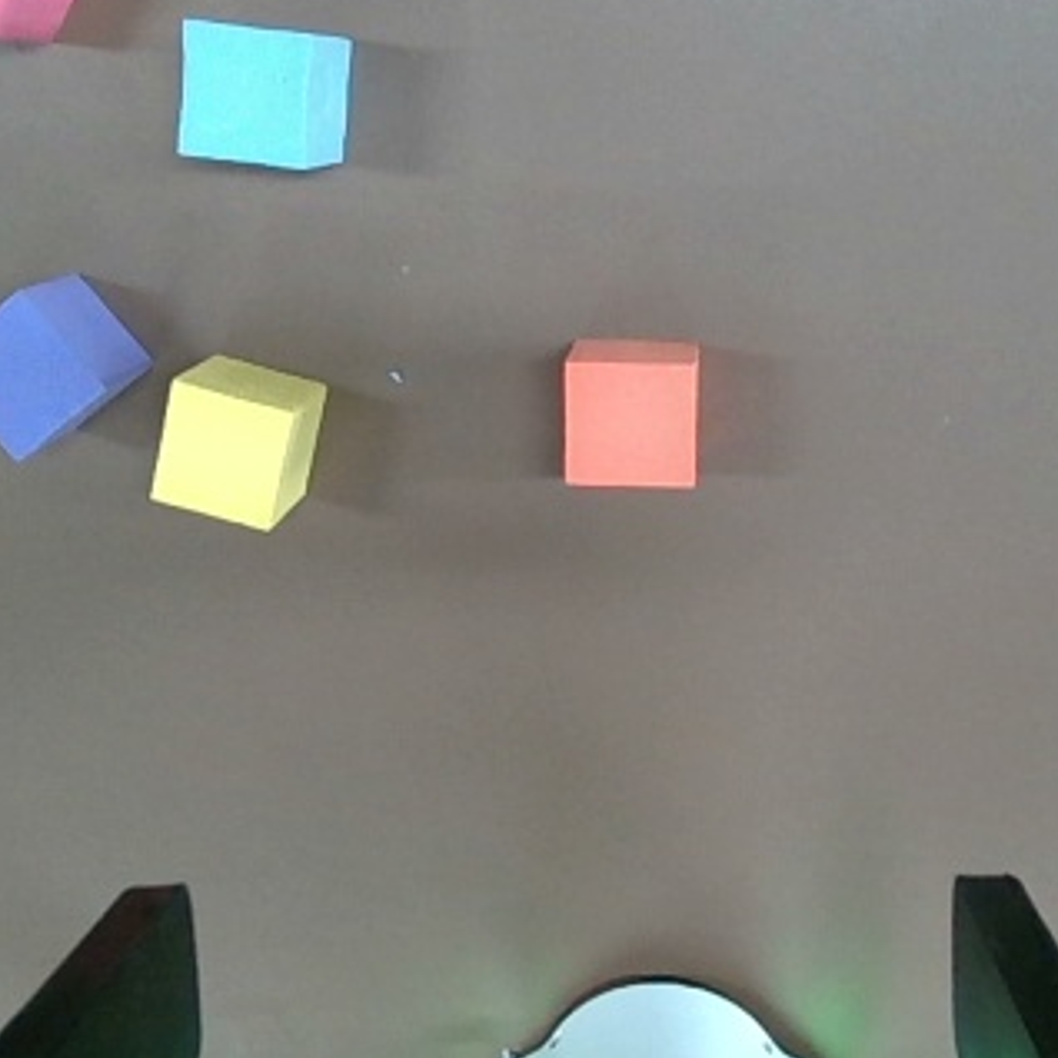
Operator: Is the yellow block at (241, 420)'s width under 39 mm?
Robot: No.
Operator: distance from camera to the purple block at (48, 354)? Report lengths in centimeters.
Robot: About 60.5 cm.
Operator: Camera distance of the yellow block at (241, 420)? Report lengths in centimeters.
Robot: The yellow block at (241, 420) sits about 60.8 cm away.
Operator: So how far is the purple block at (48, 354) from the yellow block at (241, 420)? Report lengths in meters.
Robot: Somewhere around 0.096 m.
